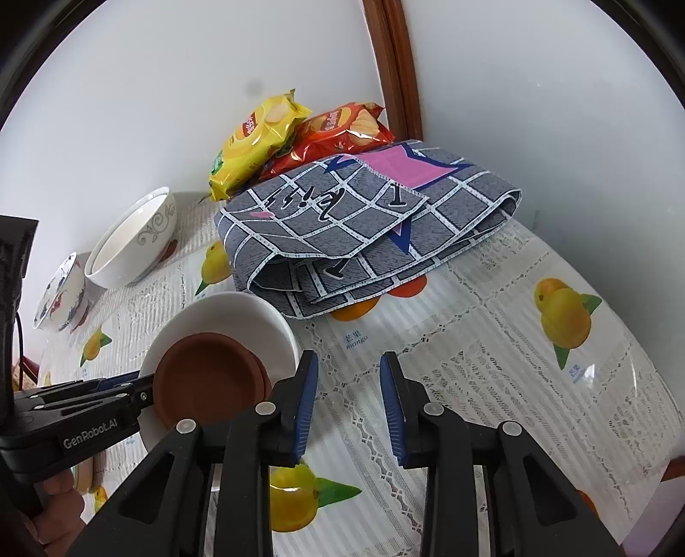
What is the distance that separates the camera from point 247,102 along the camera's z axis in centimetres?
34.5

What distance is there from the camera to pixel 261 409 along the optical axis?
0.247ft

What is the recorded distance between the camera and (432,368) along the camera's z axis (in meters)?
0.164

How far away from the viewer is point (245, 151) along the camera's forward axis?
0.986 feet

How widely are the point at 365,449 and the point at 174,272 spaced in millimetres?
291

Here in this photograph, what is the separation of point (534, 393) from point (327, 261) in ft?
0.603

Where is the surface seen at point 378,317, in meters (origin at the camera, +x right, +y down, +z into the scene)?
(0.023, 0.018, 0.195)

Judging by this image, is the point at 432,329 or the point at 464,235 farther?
the point at 464,235

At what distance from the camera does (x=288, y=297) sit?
0.643 ft

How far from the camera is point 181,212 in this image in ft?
1.309

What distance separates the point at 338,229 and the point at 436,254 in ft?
0.277

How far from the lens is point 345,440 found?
0.147 m

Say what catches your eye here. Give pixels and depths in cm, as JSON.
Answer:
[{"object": "brown dish", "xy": [201, 377], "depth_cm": 14.0}, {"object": "white bowl", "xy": [240, 313], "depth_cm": 16.0}]

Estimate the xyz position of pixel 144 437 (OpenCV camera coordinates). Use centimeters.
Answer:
(-12.2, 8.7, 10.5)

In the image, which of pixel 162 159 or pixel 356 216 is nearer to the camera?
pixel 356 216

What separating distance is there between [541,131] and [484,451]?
0.371 m

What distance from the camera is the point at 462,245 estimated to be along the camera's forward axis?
20.7 centimetres

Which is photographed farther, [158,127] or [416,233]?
[158,127]
